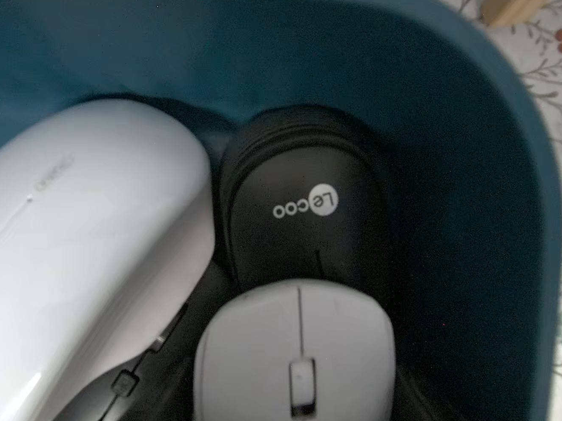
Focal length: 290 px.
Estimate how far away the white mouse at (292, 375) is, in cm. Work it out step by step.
True span: about 5.3 cm
Endpoints: (195, 375), (394, 375)
Span in the image = 394 - 195 = 199 px
Depth = focal length * true span / span in the image = 290 * 5.3 / 199 = 7.7 cm
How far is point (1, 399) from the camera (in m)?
0.065
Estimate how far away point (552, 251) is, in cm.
6.1
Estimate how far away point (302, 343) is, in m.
0.075
